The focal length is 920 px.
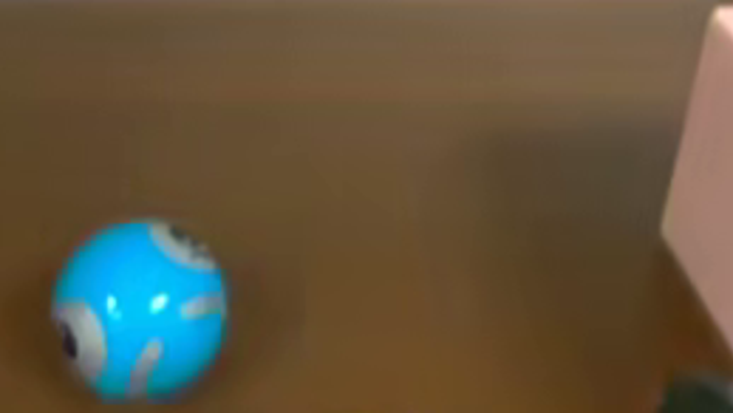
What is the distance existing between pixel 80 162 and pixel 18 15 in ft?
0.644

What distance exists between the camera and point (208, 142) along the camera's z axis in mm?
459

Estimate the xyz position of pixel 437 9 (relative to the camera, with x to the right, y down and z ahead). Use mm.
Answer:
(44, -126, 590)

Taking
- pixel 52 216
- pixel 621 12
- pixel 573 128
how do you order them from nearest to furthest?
pixel 52 216, pixel 573 128, pixel 621 12

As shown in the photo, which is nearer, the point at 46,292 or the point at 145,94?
the point at 46,292

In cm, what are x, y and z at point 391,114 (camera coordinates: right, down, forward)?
(1.2, -4.9, 48.7)

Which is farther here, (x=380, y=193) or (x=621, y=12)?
(x=621, y=12)

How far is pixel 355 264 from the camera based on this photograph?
1.272ft

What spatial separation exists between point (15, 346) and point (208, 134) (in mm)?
163

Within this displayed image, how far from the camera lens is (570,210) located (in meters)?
0.423

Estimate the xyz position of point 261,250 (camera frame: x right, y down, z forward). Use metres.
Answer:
(-0.045, 0.018, 0.392)

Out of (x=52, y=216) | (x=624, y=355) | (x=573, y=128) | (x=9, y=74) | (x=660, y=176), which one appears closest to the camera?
(x=624, y=355)

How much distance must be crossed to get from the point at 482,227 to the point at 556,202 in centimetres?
4.0

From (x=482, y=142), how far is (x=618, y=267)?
0.101 meters

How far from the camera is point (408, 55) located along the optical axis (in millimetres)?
541

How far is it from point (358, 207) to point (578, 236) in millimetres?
93

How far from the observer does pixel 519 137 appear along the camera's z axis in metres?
0.472

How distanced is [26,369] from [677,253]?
260 millimetres

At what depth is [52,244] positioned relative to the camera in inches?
15.32

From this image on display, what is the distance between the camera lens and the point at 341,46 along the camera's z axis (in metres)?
0.547

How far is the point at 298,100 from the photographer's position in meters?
0.495

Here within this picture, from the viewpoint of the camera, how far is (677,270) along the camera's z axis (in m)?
0.394

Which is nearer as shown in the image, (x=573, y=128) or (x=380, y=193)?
(x=380, y=193)
